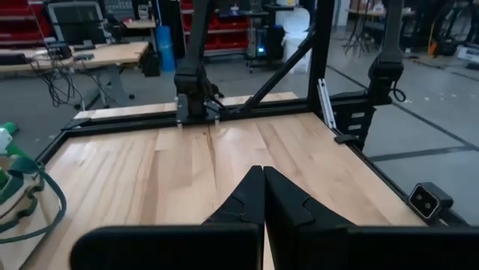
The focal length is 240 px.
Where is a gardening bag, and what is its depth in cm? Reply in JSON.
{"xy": [32, 197], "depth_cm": 33.9}
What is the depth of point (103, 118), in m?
0.736
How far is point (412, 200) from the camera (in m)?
0.424
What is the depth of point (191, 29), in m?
0.672
